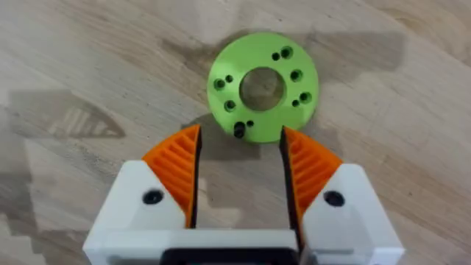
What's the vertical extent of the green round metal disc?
2.1 centimeters.

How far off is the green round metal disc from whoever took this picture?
21.9 centimeters.

